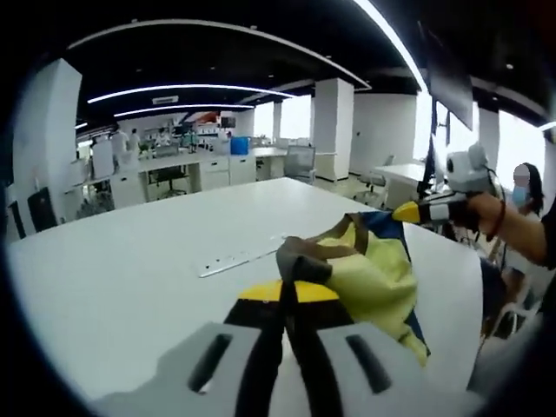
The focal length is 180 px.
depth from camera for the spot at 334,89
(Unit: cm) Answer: 372.2 cm
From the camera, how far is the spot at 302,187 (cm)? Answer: 104.1 cm
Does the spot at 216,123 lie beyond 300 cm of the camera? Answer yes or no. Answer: yes
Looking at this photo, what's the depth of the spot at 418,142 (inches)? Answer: 137.5 in
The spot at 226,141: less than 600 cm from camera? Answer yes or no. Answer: yes
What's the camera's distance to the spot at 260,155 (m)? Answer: 2.621 m
